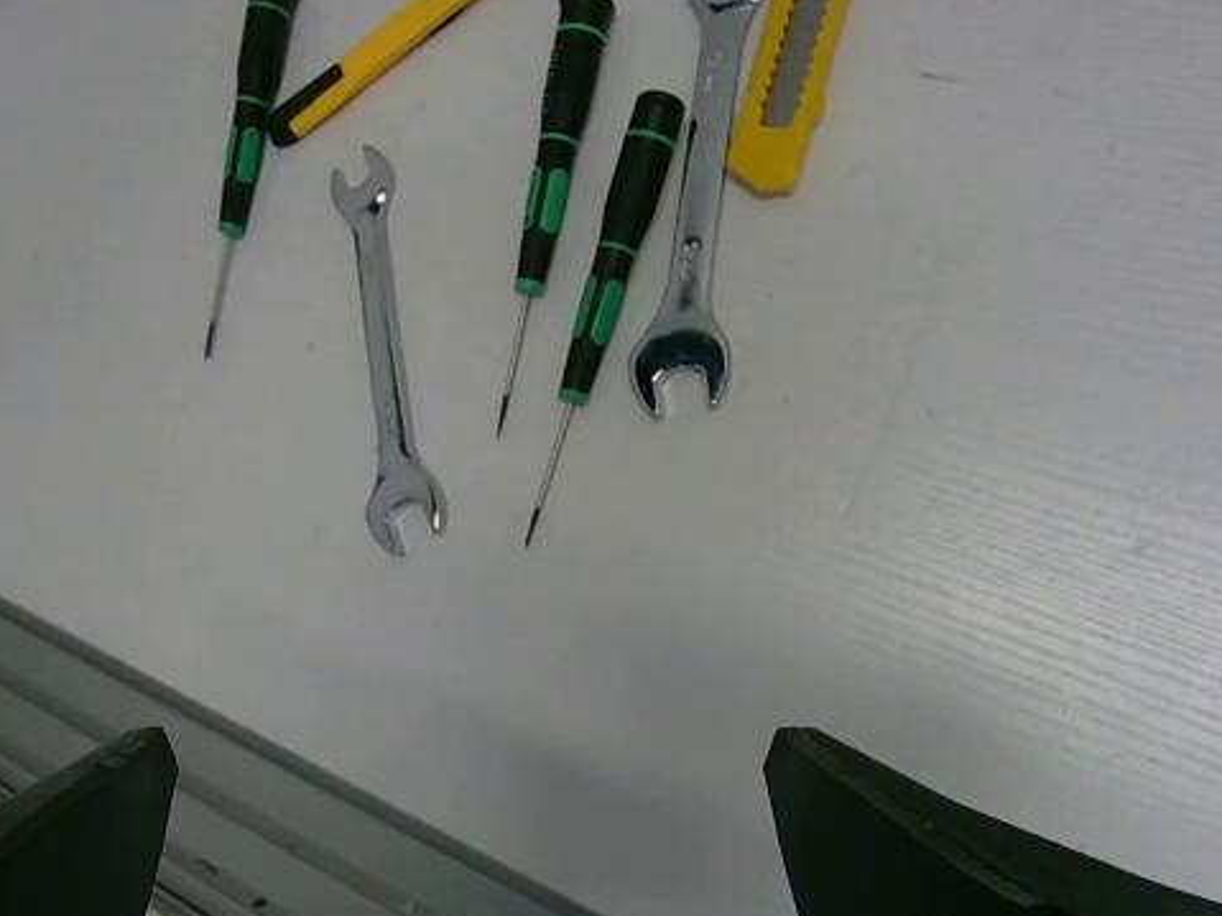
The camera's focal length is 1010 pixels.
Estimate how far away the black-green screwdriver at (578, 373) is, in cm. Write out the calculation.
True size ≈ 14.9 cm
Edges: (526, 544), (665, 93)
Apparent size = √((665 − 526)² + (544 − 93)²) = 472 px
Depth = focal length × true size / apparent size = 1010 × 14.9 / 472 = 31.9 cm
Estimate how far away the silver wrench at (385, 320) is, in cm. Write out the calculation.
True size ≈ 13.7 cm
Edges: (366, 146), (406, 506)
Apparent size = √((406 − 366)² + (506 − 146)²) = 362 px
Depth = focal length × true size / apparent size = 1010 × 13.7 / 362 = 38.2 cm
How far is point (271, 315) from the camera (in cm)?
38.7
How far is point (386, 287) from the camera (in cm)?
36.5
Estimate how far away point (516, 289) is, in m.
0.339
